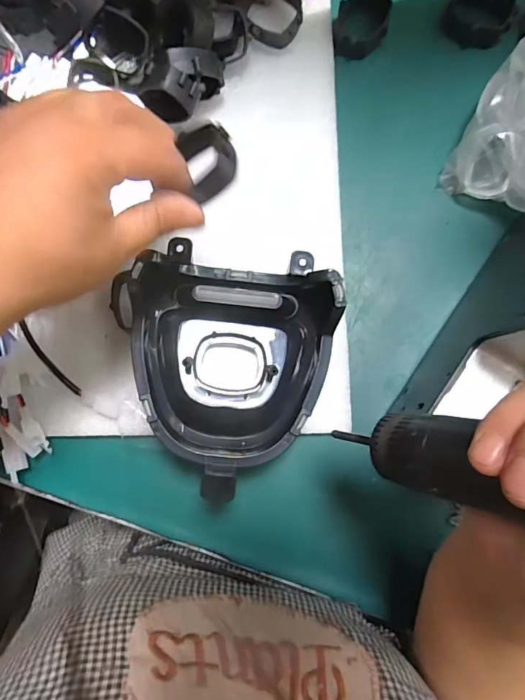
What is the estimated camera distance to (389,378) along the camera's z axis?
0.32 m

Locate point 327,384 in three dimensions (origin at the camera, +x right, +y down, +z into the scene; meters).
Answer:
(0.048, 0.025, 0.318)

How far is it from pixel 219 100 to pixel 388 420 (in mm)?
287

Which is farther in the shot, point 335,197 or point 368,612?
point 335,197

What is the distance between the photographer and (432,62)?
36.0 cm

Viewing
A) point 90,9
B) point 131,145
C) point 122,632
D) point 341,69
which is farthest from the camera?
point 341,69

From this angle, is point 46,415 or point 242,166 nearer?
point 46,415

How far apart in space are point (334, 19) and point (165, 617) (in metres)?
0.44

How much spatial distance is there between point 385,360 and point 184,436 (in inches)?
6.27

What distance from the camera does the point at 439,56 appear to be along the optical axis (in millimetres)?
360

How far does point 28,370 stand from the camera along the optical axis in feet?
0.99

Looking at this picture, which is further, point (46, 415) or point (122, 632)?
point (46, 415)

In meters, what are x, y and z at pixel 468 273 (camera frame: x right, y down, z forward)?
(0.155, -0.057, 0.331)

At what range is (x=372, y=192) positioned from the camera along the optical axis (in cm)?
34.1

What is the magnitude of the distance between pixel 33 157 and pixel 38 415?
207mm

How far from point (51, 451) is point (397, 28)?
43.8 centimetres

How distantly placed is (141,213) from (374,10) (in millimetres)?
285

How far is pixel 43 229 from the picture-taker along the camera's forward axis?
166 mm

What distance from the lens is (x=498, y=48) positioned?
356 millimetres

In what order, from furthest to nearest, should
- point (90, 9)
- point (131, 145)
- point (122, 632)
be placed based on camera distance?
point (90, 9)
point (122, 632)
point (131, 145)

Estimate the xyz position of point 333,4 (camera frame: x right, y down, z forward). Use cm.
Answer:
(5.7, -27.9, 35.3)

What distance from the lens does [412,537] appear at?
30.3 centimetres

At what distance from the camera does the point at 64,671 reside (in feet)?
0.63
